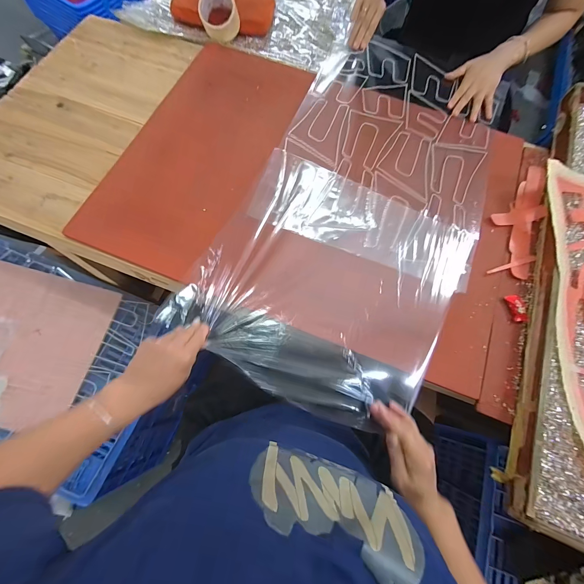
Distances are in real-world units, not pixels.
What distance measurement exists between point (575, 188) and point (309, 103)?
56.6 centimetres

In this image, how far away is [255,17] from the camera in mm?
763

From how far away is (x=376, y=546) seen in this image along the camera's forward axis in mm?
214

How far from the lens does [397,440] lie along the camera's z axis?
0.371m

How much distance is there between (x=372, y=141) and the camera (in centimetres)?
60.4

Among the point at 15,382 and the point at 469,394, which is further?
the point at 15,382

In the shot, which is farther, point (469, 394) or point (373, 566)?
point (469, 394)

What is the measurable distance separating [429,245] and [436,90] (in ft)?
1.353

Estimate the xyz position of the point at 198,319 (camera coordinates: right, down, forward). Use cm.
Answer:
(-14.7, 4.3, 44.7)

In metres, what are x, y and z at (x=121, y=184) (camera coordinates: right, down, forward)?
(-0.337, -0.212, 0.560)

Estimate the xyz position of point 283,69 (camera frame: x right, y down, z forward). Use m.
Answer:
(-0.020, -0.538, 0.688)

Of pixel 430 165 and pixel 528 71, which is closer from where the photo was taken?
pixel 430 165

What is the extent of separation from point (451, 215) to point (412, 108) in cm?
28.6

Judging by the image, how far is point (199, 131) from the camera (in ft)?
2.020

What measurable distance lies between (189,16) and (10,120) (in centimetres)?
52.1

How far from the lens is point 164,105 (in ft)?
2.072

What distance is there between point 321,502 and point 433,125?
744 millimetres

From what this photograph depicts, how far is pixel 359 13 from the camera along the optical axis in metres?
0.657

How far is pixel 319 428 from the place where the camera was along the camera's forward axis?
1.493 feet

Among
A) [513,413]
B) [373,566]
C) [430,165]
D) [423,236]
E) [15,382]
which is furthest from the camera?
[15,382]

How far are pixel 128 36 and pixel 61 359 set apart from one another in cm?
86.9

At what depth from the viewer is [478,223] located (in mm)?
562

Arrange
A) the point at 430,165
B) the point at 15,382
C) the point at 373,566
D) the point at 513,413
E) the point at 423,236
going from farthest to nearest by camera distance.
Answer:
the point at 15,382
the point at 430,165
the point at 423,236
the point at 513,413
the point at 373,566
